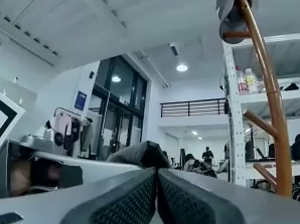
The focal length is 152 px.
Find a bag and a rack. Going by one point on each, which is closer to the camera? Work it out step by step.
Bag: at (138, 156), depth ≈ 14.6 cm
Rack: at (277, 113), depth ≈ 27.3 cm
Depths: 14.6 < 27.3
Closer to the camera: bag
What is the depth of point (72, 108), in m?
3.275
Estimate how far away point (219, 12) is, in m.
0.456
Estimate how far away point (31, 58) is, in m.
2.478
